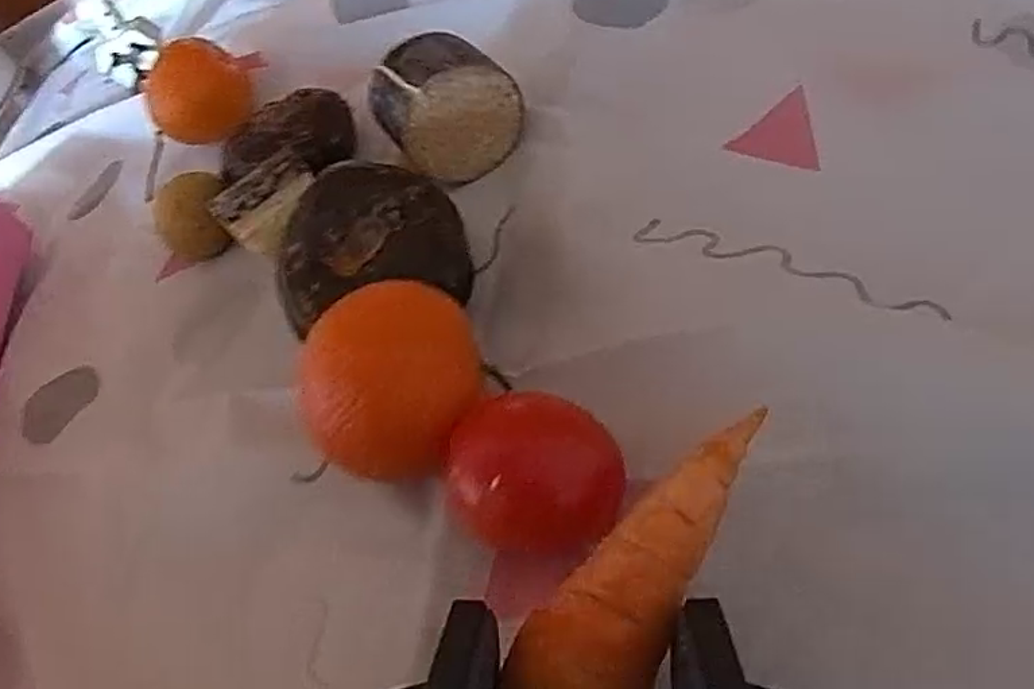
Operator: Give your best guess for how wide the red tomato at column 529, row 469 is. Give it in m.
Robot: about 0.031 metres
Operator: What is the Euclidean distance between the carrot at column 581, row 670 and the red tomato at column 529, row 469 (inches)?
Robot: about 1.4 inches
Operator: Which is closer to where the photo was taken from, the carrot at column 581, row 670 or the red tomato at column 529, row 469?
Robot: the carrot
